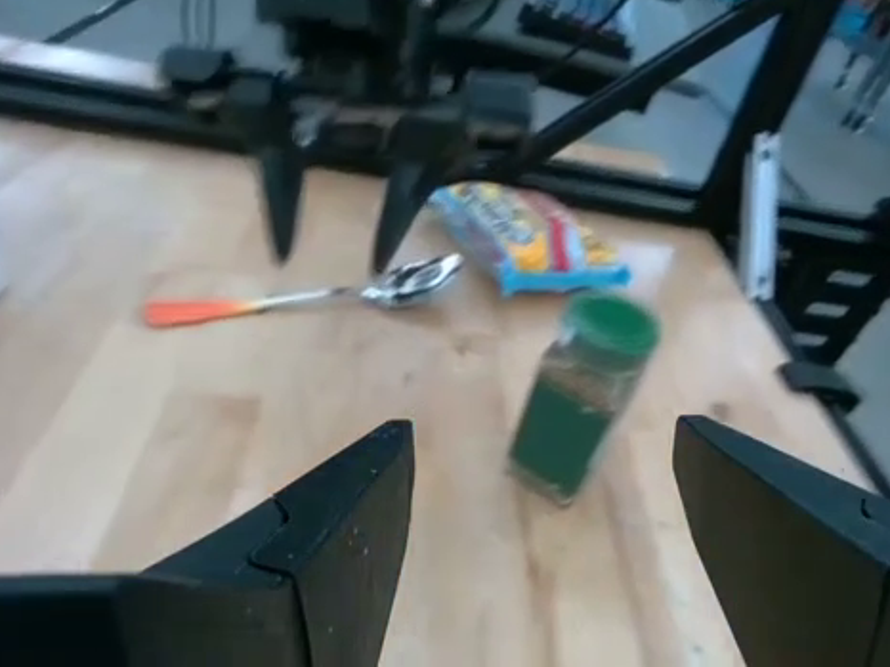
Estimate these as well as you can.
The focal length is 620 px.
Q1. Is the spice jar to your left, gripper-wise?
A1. no

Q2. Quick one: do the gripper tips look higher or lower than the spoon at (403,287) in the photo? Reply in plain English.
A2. The gripper tips are lower in the photo.

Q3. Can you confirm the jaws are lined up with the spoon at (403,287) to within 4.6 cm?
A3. no

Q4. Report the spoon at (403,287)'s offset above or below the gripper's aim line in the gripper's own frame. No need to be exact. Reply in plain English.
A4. Move the gripper 6 cm down.

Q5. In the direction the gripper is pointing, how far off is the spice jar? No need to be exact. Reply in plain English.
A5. 15 cm more.

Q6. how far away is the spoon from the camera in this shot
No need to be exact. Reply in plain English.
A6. Depth: 42 cm.

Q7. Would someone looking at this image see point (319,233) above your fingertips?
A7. Yes.

